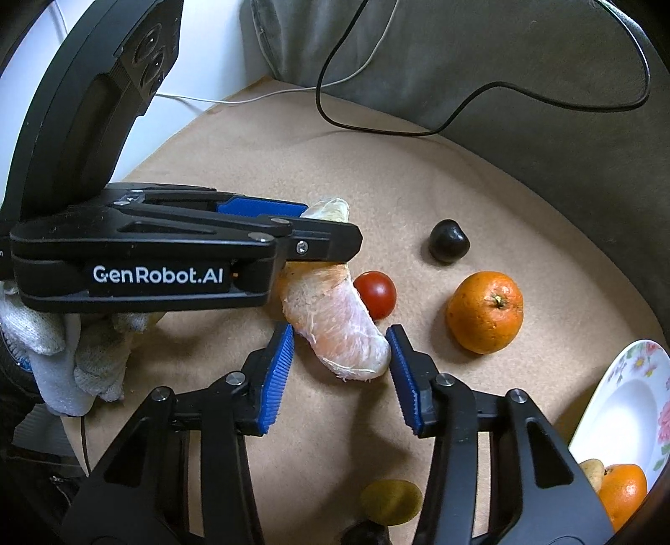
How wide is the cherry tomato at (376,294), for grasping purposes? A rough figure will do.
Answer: 2 cm
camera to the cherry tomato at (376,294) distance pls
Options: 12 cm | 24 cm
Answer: 12 cm
